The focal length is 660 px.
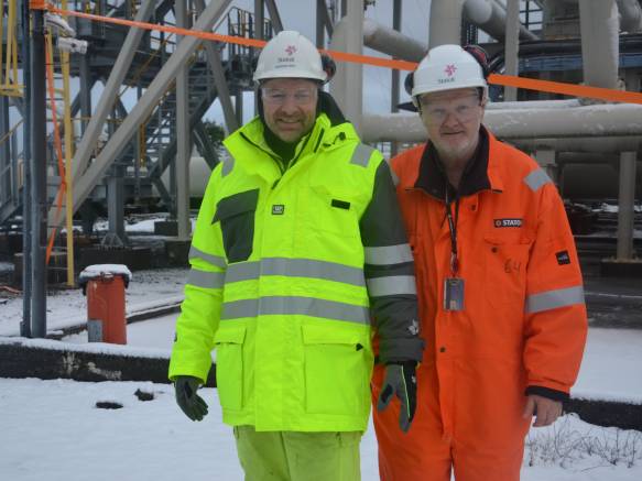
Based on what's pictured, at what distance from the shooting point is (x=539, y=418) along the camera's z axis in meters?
2.16

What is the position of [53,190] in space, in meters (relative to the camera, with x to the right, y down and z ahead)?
(-4.90, -0.91, 12.15)

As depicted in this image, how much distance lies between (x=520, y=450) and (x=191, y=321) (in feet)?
4.11

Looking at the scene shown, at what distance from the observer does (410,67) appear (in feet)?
14.5

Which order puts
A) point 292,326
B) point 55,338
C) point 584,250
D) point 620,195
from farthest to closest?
point 584,250
point 620,195
point 55,338
point 292,326

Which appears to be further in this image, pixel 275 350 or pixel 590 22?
pixel 590 22

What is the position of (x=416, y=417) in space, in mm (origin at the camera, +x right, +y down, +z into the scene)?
(337, 623, 2301)

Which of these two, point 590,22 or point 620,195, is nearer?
point 590,22

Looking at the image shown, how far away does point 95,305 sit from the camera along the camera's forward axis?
5.62 metres

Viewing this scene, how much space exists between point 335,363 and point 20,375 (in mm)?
4331

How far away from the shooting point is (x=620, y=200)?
1062 cm

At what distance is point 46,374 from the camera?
17.9ft

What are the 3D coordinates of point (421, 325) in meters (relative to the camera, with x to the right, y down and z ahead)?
(0.36, 0.30, 2.34)

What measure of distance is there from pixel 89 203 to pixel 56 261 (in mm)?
5127

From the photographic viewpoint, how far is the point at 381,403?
2113 millimetres

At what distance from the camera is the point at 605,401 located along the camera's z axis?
4075 mm

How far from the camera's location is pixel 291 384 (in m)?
2.09

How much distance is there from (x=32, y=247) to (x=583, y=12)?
554 cm

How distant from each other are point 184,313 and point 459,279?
985 mm

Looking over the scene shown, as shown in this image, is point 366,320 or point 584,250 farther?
point 584,250

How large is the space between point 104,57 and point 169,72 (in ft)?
19.3

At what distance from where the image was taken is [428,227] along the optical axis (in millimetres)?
2312

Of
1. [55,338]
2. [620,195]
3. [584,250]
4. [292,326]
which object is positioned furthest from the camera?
[584,250]
